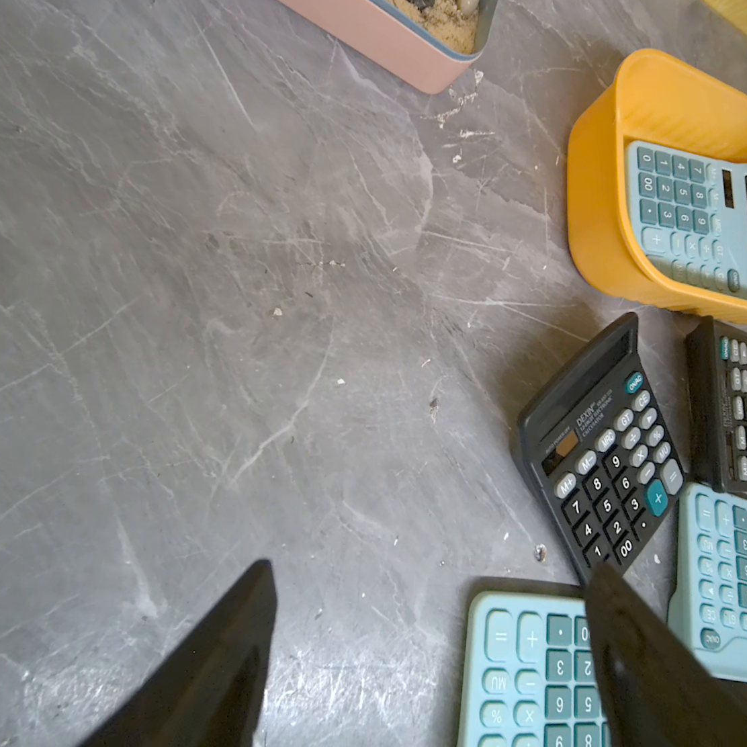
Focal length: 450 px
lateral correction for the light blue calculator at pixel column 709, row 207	Right.
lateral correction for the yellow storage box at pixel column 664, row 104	Right.
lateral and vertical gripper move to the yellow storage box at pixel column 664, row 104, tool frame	19.2cm to the right; 7.8cm up.
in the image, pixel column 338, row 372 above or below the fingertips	Above.
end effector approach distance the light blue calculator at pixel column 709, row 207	31.9cm.
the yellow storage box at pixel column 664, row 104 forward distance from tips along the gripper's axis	33.5cm.
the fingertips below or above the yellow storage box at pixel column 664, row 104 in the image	Below.
